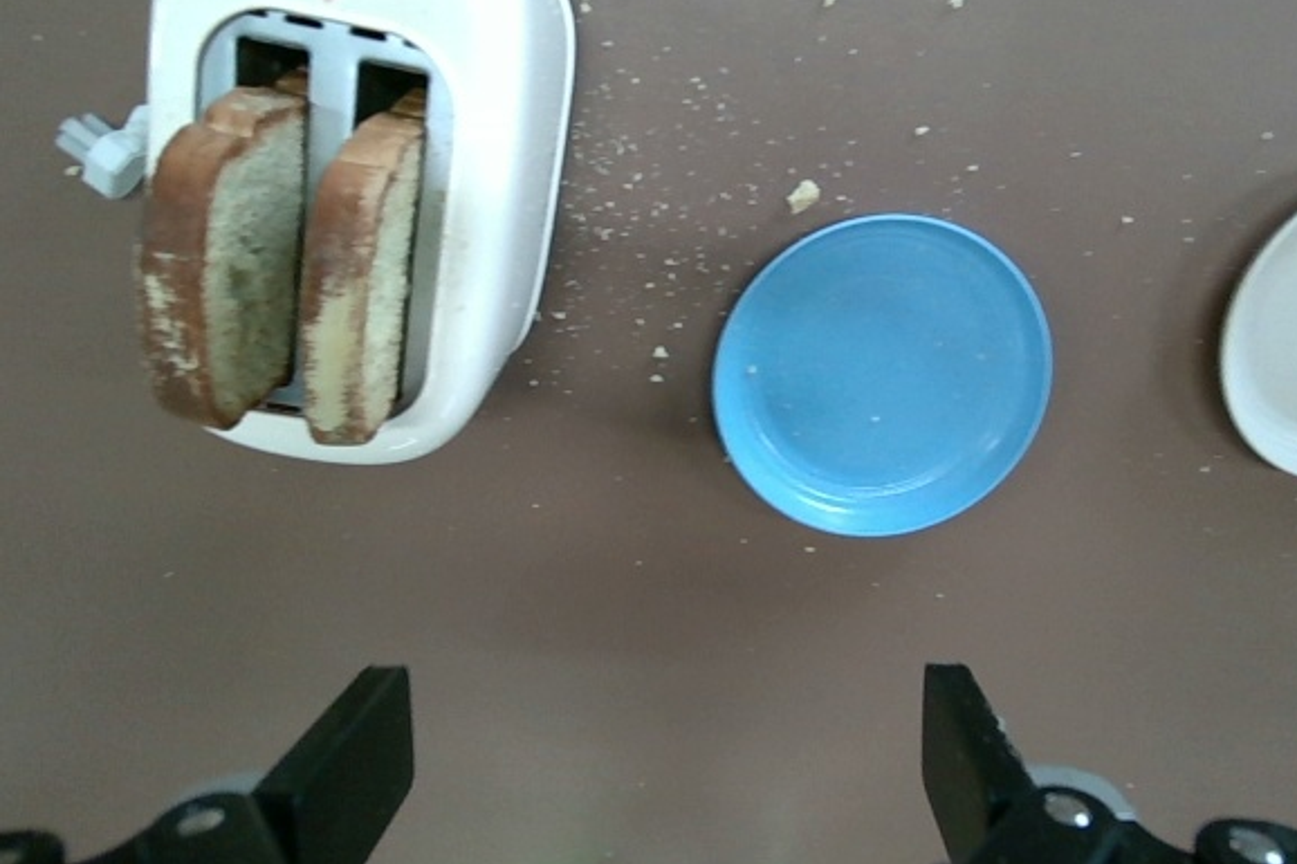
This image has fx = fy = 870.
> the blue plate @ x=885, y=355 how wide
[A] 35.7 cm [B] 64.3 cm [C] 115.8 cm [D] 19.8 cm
[D] 19.8 cm
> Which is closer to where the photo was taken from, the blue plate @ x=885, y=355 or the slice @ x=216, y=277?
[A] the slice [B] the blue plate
[A] the slice
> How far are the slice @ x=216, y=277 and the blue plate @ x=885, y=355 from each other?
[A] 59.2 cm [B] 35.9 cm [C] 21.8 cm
[B] 35.9 cm
